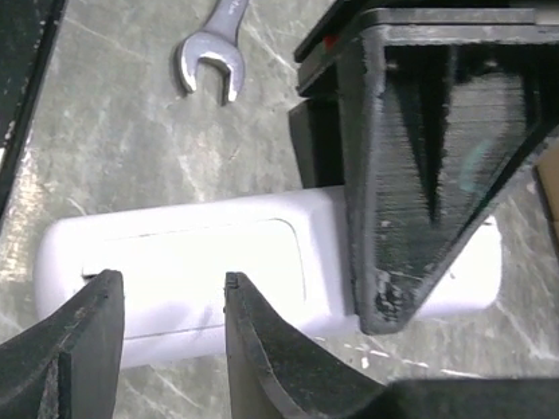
[request] Please estimate how far the spot at x=389, y=91 lies from the spot at x=313, y=245. In cm, please. Leave out the unit.
[reply] 5
[request] Camera-to-spot at x=358, y=36 range in cm? Leave out the unit.
[reply] 16
[request] depth of the spot at x=313, y=245
In cm, please. Leave out the unit.
[reply] 17
